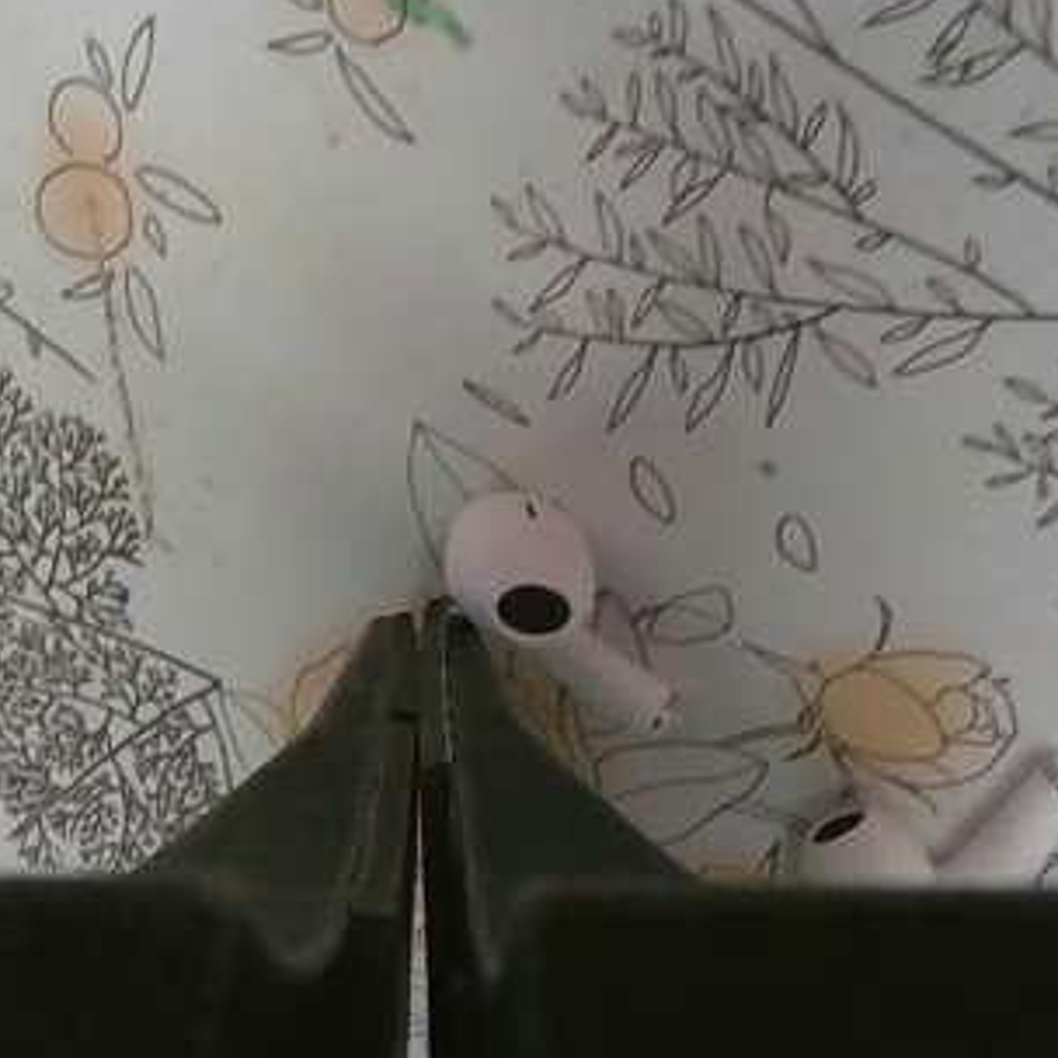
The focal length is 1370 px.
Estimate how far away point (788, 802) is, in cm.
14.9
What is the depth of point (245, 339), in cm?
15.4
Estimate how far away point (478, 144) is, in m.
0.14
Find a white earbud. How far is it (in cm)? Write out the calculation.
Pixel: (516, 558)
Edges: (462, 511), (667, 715)
Apparent size = √((667 − 462)² + (715 − 511)²) = 289 px
True size ≈ 3.2 cm
Distance = focal length × true size / apparent size = 1370 × 3.2 / 289 = 15.2 cm
